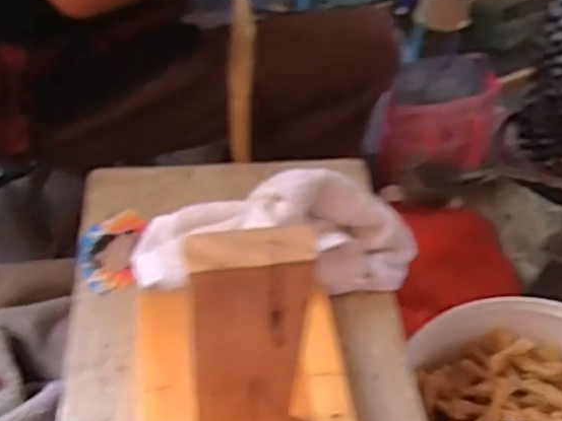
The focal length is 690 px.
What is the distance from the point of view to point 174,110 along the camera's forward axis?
804 millimetres

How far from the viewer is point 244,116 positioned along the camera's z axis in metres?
0.823

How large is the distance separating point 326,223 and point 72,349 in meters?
0.212

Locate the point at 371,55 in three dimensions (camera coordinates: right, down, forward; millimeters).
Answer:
(108, -185, 841)

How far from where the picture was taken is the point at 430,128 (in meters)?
1.019

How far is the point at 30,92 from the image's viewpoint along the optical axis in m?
0.728

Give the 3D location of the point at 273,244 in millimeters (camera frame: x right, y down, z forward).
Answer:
(-3, 15, 299)

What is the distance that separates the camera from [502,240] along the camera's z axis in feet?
3.360

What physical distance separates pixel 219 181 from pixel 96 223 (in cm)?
11.5

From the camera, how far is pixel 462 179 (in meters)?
1.017

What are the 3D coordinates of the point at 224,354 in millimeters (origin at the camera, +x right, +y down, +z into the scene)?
(-28, 72, 343)

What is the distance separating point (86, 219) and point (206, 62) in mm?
286

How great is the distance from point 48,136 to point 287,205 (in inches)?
14.83

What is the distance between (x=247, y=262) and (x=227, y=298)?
0.023 meters

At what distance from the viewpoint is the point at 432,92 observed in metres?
1.109

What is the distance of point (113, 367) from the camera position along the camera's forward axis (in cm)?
49.3

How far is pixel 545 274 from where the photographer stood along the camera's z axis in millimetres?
1004
